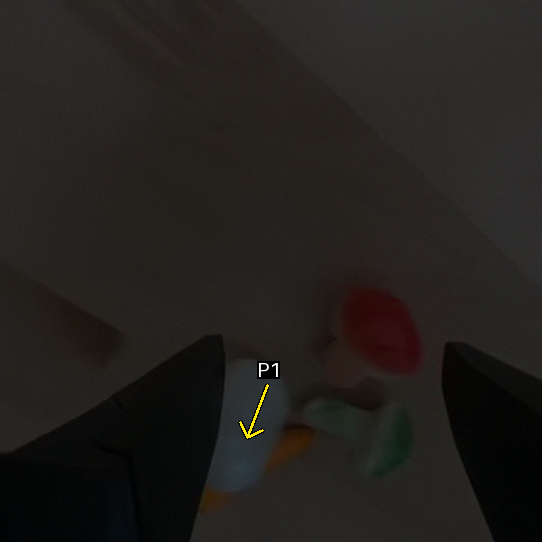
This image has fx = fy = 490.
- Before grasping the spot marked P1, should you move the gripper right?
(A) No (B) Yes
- A
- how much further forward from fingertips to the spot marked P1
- 0.8 inches.
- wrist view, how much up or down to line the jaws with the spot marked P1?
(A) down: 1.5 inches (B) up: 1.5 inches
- A
